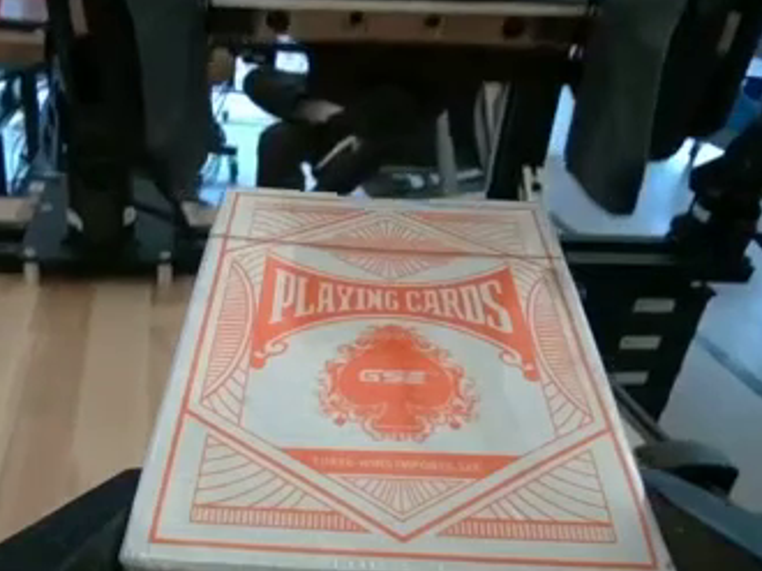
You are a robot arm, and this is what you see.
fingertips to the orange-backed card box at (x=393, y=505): 0.017 metres
